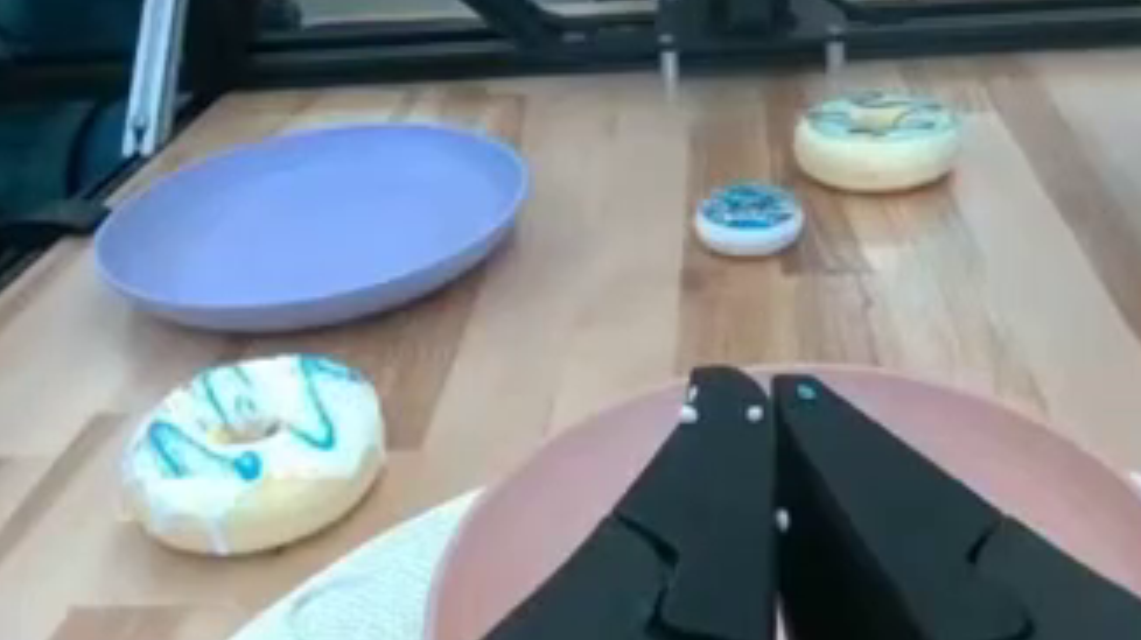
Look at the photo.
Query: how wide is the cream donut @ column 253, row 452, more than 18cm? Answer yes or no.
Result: No.
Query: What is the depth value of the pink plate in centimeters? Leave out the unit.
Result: 34.6
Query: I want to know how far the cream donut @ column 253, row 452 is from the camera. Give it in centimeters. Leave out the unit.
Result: 35.1
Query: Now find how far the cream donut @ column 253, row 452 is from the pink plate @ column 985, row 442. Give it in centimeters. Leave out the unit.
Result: 22.5
